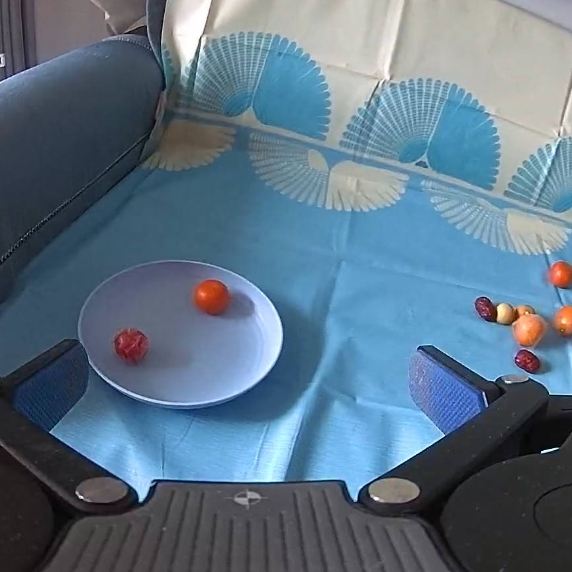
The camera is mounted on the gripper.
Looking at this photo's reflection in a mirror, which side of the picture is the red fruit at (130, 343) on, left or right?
right
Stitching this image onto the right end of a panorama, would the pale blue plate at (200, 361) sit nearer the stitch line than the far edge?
yes
